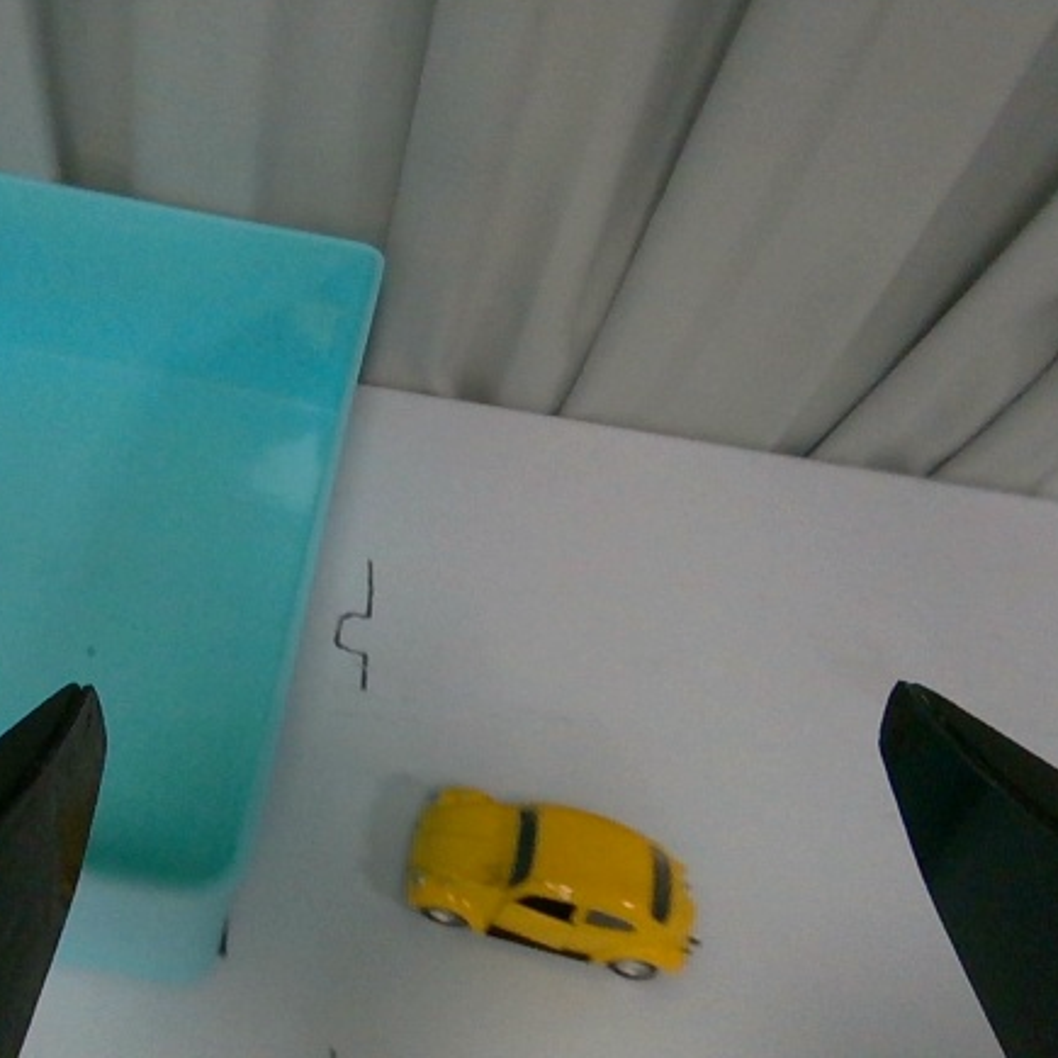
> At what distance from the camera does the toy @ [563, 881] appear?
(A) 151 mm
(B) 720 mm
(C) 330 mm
(C) 330 mm
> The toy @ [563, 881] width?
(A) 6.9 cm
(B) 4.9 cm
(B) 4.9 cm
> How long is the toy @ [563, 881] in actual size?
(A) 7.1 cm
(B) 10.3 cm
(B) 10.3 cm
